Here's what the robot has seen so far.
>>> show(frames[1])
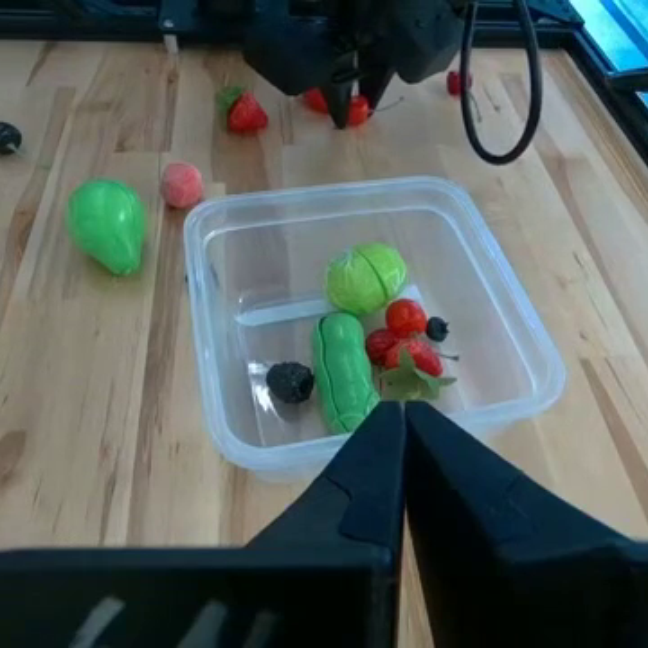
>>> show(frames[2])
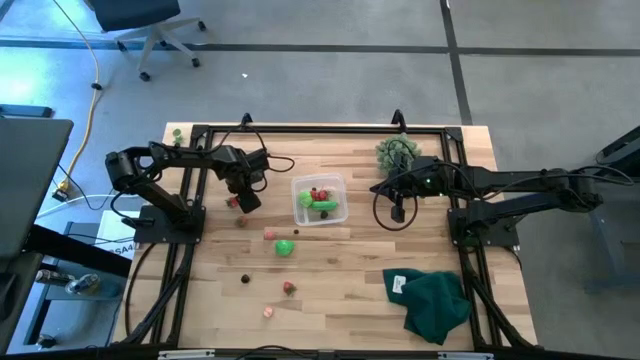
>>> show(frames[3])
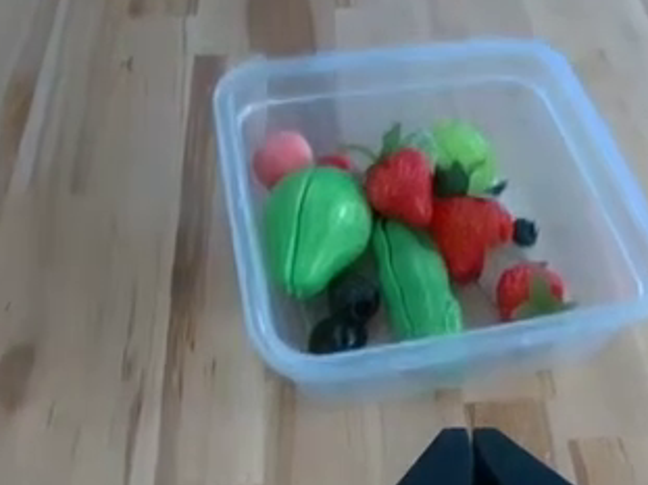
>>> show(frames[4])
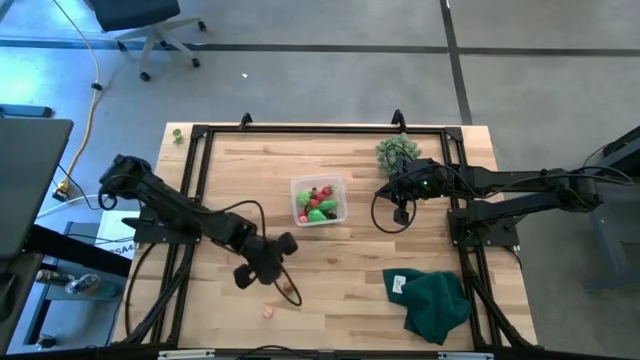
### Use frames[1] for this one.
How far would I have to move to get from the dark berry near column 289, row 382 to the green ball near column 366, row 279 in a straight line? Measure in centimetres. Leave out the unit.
8

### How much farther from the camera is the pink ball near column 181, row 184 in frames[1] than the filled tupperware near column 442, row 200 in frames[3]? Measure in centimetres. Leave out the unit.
8

